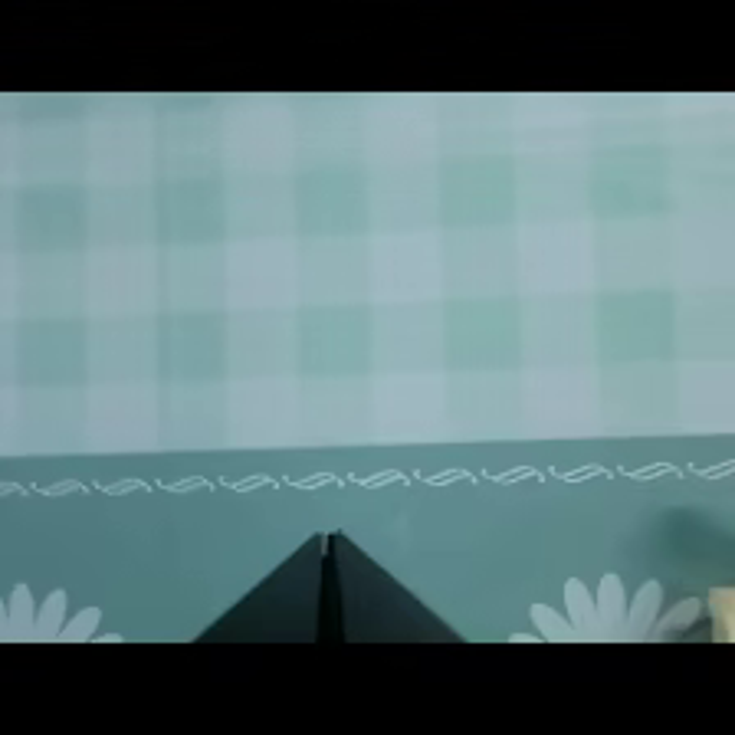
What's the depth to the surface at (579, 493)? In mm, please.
~403 mm

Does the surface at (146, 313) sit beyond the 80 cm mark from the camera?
no

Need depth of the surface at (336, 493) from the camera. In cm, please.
~41.6 cm

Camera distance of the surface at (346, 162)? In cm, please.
~41.9 cm

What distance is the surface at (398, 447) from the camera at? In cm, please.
~41.3 cm

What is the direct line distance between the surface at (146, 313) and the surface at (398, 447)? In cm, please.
~16.3 cm

